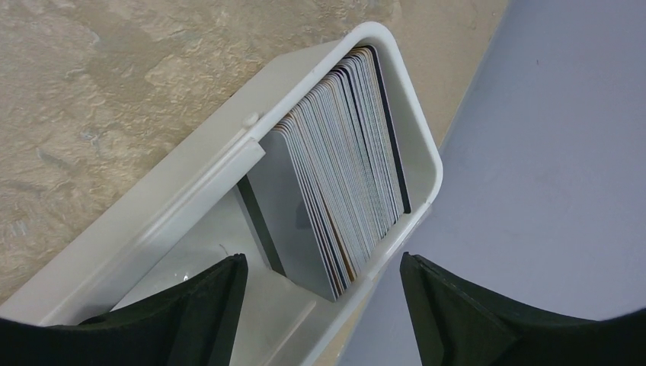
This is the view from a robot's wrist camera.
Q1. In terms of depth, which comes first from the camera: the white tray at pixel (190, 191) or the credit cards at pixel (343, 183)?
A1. the white tray

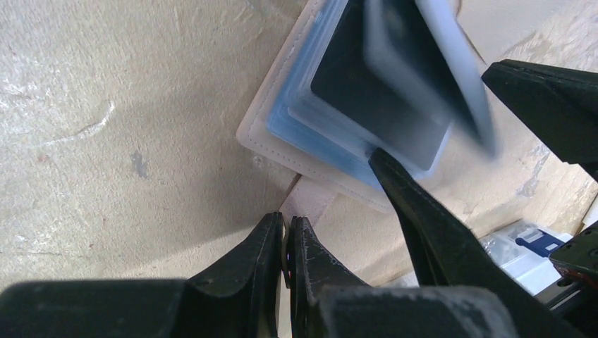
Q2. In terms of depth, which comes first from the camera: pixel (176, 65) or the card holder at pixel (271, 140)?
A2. pixel (176, 65)

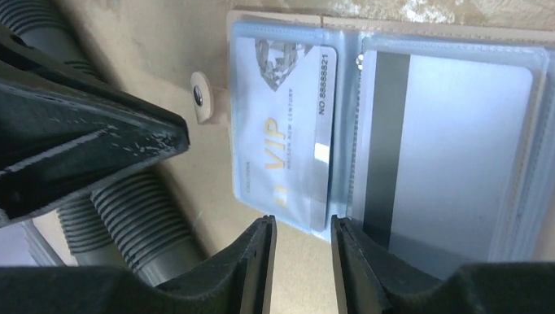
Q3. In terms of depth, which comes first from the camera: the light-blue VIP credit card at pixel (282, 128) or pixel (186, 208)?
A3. the light-blue VIP credit card at pixel (282, 128)

